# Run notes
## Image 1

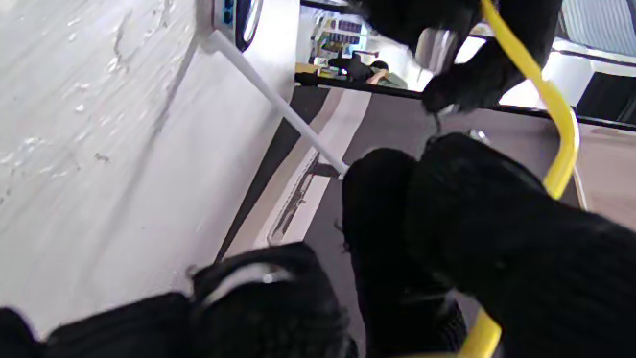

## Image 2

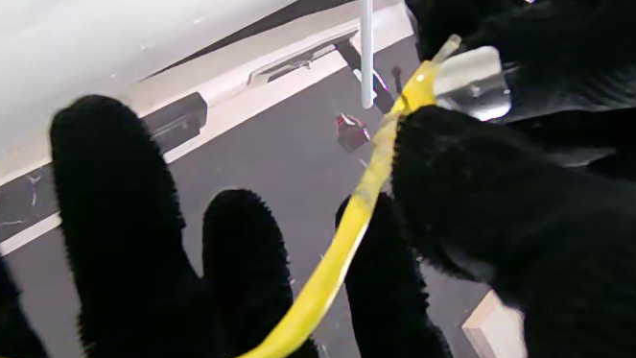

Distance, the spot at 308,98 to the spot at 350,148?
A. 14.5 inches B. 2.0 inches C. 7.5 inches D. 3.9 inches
D.
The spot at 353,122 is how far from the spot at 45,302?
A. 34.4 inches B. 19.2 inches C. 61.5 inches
B.
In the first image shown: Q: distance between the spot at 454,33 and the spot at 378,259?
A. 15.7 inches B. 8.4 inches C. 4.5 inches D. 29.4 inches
C.
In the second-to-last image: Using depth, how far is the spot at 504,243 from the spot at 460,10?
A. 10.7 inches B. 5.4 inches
B.
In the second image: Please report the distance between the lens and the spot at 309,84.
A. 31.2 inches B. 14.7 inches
A.
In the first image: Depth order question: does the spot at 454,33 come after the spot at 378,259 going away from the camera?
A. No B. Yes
B.
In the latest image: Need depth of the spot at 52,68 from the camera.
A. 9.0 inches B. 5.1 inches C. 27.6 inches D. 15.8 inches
D.
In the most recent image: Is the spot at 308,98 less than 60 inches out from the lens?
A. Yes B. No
A.
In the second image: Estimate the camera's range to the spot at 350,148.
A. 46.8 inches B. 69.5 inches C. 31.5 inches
C.
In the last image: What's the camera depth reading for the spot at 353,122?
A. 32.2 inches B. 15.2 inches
A.
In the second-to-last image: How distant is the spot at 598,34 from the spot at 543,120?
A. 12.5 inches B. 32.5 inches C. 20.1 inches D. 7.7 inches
B.
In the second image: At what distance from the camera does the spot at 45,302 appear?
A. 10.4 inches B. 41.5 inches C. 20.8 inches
C.
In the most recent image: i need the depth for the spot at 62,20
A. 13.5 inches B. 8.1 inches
A.
